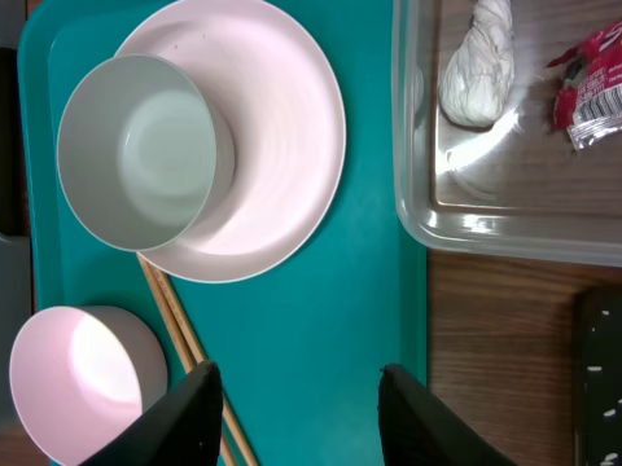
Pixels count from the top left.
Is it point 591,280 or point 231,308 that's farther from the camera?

point 231,308

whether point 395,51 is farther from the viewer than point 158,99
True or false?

false

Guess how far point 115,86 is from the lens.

27.4 cm

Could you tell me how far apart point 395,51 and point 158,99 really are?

19.4 cm

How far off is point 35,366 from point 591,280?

38.5 cm

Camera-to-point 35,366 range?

31.4 cm

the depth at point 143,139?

30.5 cm

